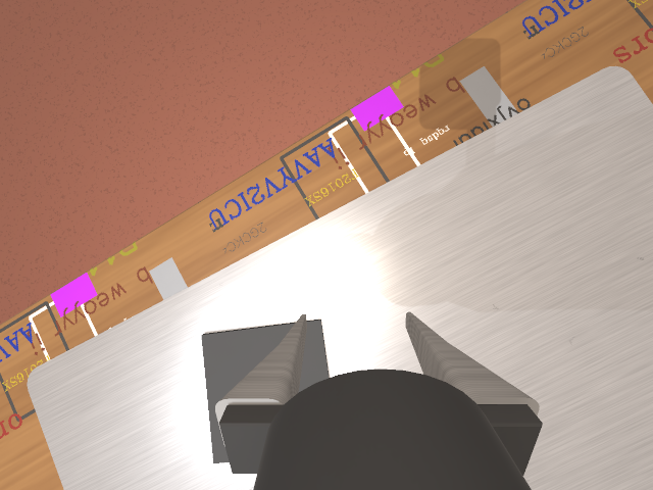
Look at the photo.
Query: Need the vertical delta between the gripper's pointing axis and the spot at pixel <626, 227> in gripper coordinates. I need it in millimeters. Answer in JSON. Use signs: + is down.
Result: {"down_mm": -34}
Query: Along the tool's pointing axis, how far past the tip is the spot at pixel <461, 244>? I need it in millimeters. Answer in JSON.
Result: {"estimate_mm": 66}
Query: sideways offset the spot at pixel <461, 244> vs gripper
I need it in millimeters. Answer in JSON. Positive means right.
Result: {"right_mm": 85}
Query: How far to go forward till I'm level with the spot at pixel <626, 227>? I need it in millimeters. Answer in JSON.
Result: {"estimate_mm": 67}
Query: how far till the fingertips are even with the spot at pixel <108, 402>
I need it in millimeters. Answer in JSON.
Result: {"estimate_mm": 29}
